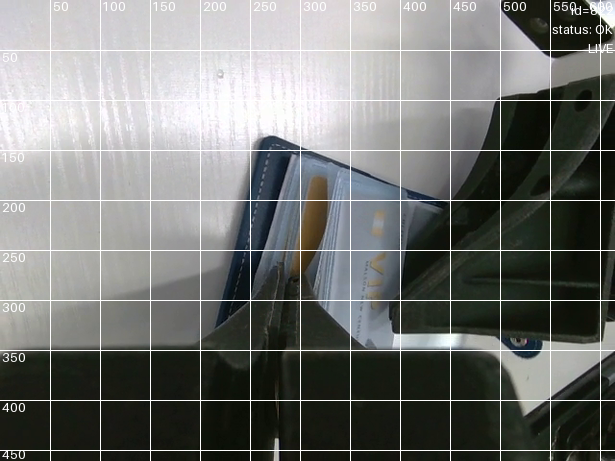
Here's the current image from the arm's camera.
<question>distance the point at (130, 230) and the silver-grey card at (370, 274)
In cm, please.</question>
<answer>10.2 cm</answer>
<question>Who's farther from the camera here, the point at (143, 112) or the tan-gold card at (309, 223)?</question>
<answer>the tan-gold card at (309, 223)</answer>
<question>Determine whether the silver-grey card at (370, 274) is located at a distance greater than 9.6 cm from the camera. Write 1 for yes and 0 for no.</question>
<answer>1</answer>
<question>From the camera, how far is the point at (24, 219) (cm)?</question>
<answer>11.6 cm</answer>
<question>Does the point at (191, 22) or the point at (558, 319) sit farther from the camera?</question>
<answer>the point at (558, 319)</answer>
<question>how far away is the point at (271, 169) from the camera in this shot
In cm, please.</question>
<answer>15.5 cm</answer>
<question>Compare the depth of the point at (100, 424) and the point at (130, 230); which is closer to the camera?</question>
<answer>the point at (100, 424)</answer>
